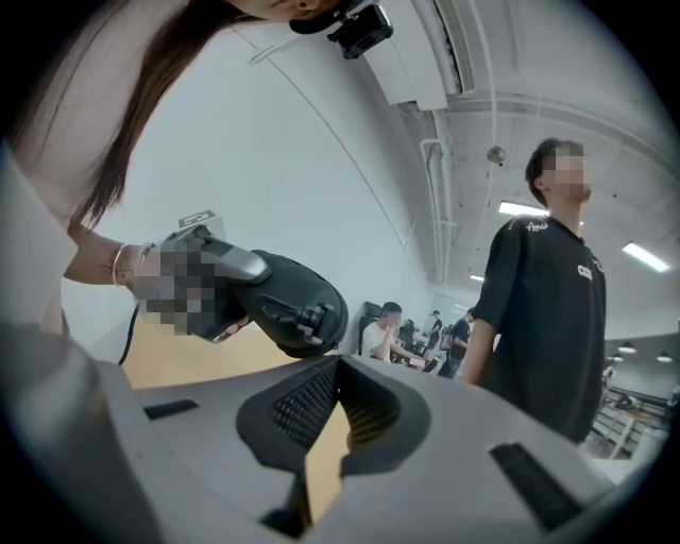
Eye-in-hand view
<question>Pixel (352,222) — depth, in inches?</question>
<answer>53.1</answer>
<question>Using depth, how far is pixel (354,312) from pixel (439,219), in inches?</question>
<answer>73.9</answer>
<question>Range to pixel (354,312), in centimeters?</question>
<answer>172.1</answer>
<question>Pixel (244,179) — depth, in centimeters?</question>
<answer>66.1</answer>
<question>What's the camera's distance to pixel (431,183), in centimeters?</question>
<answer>165.8</answer>
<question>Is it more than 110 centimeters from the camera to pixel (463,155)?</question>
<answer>Yep.</answer>
